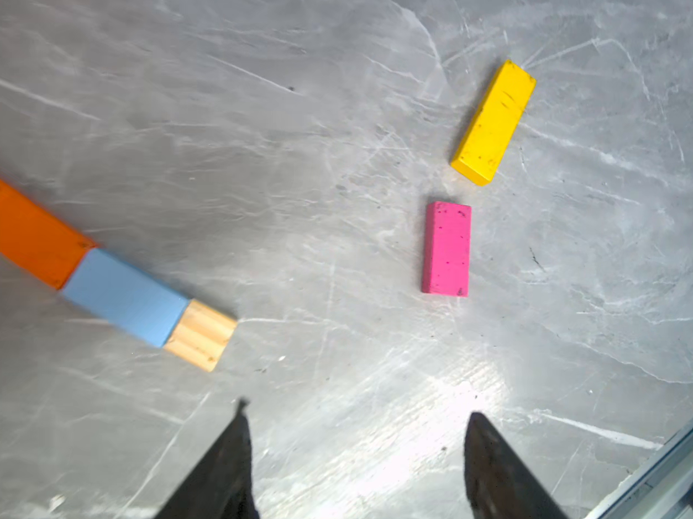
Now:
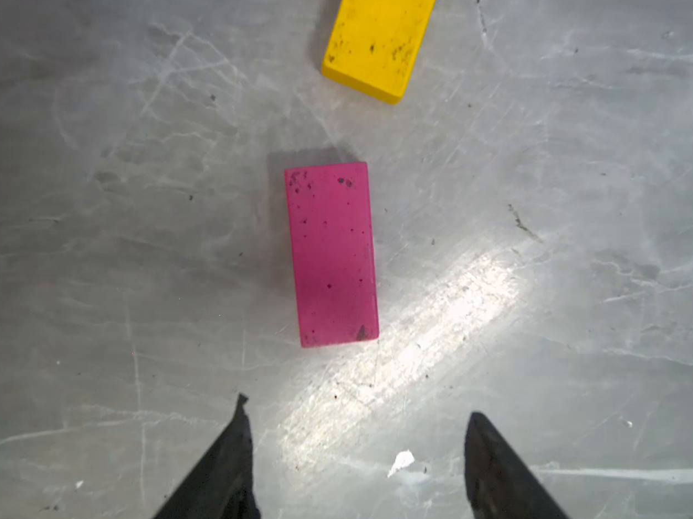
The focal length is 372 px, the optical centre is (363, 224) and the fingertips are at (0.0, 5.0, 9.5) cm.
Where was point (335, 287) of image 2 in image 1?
[450, 264]
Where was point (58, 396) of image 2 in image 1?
[286, 299]
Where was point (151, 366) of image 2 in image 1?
[339, 293]
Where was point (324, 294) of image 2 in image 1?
[444, 266]
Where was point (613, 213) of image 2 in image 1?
[581, 264]
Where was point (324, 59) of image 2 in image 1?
[457, 157]
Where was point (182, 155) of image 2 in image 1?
[379, 186]
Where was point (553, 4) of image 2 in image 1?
[554, 158]
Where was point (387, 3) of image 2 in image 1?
[487, 140]
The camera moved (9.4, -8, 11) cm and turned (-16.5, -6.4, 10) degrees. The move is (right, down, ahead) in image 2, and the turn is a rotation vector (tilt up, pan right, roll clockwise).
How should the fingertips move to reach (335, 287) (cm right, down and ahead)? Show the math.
Same point in image 1: (450, 264)
Lens distortion: small
Corrected for the turn = (450, 264) rotated by (16.5, 6.4, -10) degrees = (493, 135)
Disparity in x = 493 − 335 = 158 px
Pixels from centre = 493 − 363 = 130 px
Depth = (focal length × move right − pixels from centre × move ahead) ÷ disparity = (372 × 9.4 − 130 × 11) ÷ 158 = (3496.8 − 1430) ÷ 158 = 2066.8 ÷ 158 = 13.1 cm
Right of the camera = (x − centre x) × depth ÷ focal length = (335 − 363) × 13.1 ÷ 372 = -1.0 cm
Down from the camera = (y − centre y) × depth ÷ focal length = (287 − 224) × 13.1 ÷ 372 = 2.2 cm
Offset = (right, down, depth) − fingertips = (-1.0, 2.2, 13.1) − (0.0, 5.0, 9.5) = (-1.0, -2.8, 3.6) cm
Is that point where the fingertips would close? no
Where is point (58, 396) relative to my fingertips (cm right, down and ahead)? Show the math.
Same point in image 1: (286, 299)
Lens distortion: small
Corrected for the turn = (286, 299) rotated by (16.5, 6.4, -10) degrees = (334, 199)
Disparity in x = 334 − 58 = 276 px
Pixels from centre = 334 − 363 = -29 px
Depth = (focal length × move right − pixels from centre × move ahead) ÷ disparity = (372 × 9.4 − (-29) × 11) ÷ 276 = (3496.8 − (-319)) ÷ 276 = 3815.8 ÷ 276 = 13.8 cm
Right of the camera ≈ -11.3 cm
Down from the camera ≈ 6.0 cm
Offset = (right, down, depth) − fingertips = (-11.3, 6.0, 13.8) − (0.0, 5.0, 9.5) = (-11.3, 1.0, 4.3) cm
Is that point where the fingertips would close? no
